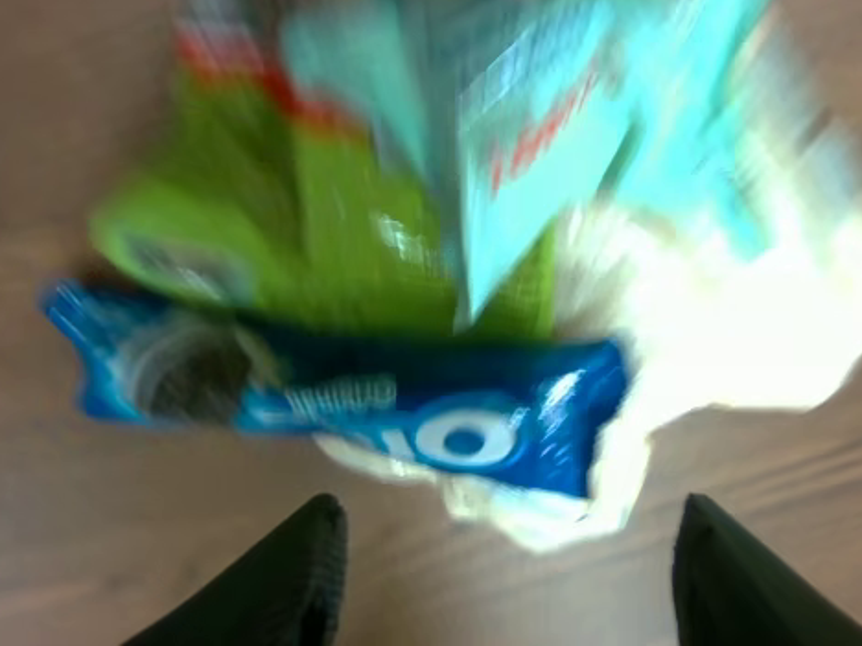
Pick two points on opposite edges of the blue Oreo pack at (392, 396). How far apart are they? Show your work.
Actual size: about 16.7 cm
Opposite edges: (84, 362), (606, 421)
Size in pixels = sqrt((606 - 84)^2 + (421 - 362)^2) = 525 px
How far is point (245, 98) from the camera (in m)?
0.160
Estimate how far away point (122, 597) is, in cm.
28.6
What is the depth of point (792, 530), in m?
0.297
